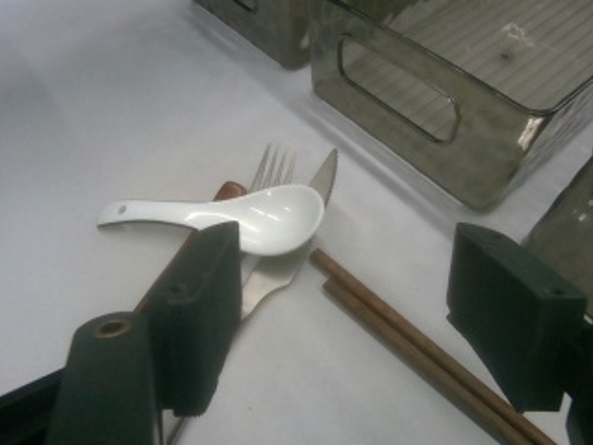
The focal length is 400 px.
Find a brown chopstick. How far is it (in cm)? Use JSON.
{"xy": [506, 425], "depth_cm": 16.8}
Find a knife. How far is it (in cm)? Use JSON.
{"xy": [275, 269], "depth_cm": 21.2}
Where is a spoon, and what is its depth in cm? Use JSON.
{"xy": [278, 214], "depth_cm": 21.2}
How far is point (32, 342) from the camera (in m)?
0.200
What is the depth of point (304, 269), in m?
0.214
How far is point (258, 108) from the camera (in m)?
0.283
